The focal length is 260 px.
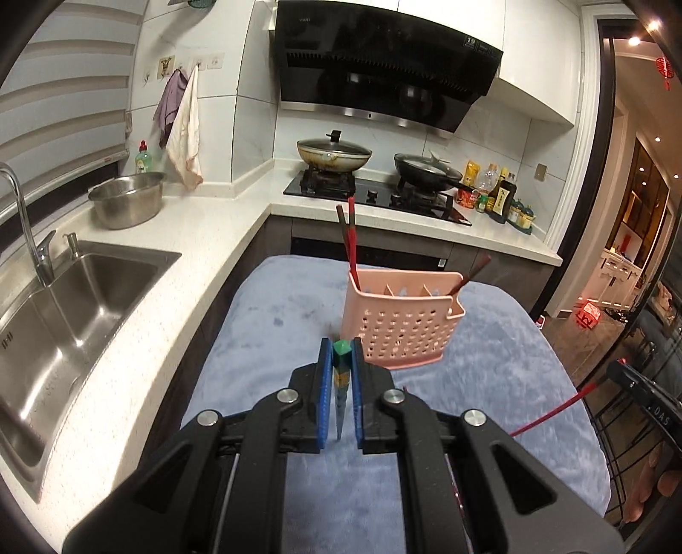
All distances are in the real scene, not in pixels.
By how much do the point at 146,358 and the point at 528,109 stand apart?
1757 mm

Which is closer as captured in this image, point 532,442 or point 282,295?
point 532,442

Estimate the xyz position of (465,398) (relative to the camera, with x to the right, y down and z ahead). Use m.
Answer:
(0.201, 0.196, 0.355)

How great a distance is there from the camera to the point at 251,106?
78.1 centimetres

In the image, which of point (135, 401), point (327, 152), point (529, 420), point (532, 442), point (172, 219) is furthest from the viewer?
point (327, 152)

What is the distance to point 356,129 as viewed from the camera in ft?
3.967

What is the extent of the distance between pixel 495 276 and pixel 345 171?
0.790 metres

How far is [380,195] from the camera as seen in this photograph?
108.5cm

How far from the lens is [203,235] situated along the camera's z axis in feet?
1.906

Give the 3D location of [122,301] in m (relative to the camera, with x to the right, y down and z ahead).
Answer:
(-0.438, 0.051, 0.390)

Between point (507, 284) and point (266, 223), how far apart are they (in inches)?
41.84

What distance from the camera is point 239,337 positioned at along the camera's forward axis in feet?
1.364

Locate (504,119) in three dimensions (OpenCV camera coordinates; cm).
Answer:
(96.6, -92.9, 111.0)

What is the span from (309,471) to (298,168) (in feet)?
4.433

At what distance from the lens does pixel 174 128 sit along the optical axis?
619 mm

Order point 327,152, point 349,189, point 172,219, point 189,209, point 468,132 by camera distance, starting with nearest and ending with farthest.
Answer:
point 172,219
point 189,209
point 327,152
point 349,189
point 468,132

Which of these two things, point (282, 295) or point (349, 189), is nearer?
point (282, 295)

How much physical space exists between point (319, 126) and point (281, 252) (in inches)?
29.22

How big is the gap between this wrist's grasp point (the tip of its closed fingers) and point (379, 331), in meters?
0.234

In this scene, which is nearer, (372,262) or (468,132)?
(372,262)

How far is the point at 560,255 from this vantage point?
0.969m

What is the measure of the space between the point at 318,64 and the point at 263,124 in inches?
14.50

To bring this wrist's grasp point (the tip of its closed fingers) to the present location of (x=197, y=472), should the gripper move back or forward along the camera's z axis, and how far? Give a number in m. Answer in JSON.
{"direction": "back", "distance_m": 0.092}

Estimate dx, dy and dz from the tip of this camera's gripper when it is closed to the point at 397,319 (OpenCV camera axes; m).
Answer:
(0.076, 0.023, 0.213)

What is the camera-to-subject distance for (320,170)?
104.0cm

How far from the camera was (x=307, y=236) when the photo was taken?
35.88 inches

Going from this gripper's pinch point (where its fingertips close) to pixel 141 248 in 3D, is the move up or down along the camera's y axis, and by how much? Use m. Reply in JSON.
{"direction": "up", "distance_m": 0.102}
